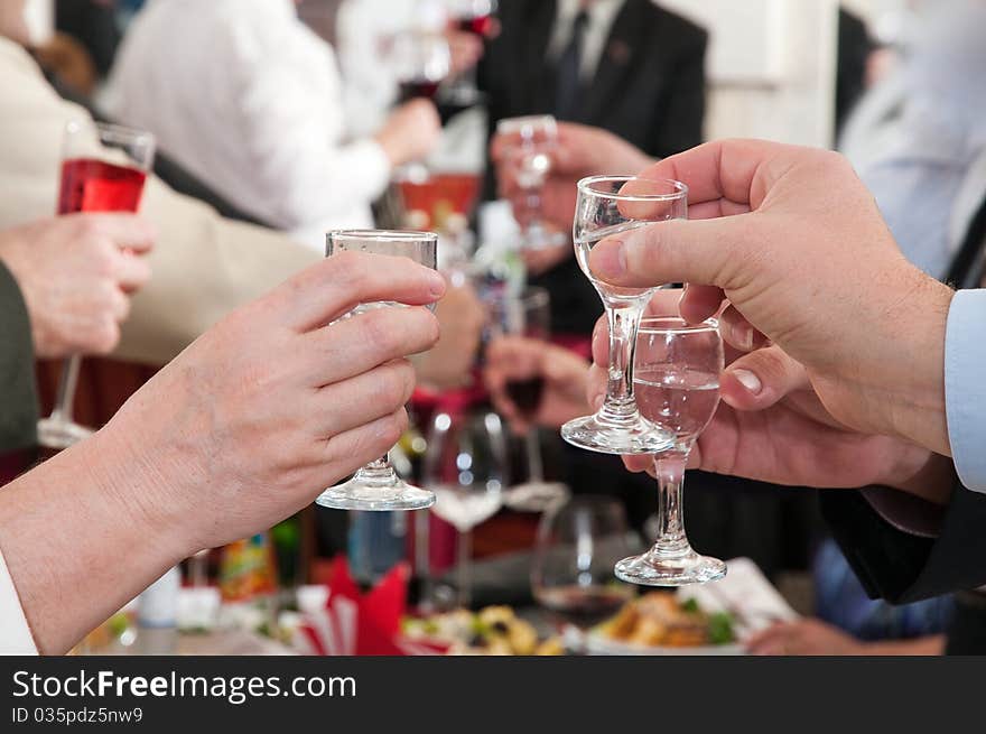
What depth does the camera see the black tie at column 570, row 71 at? 3.07 metres
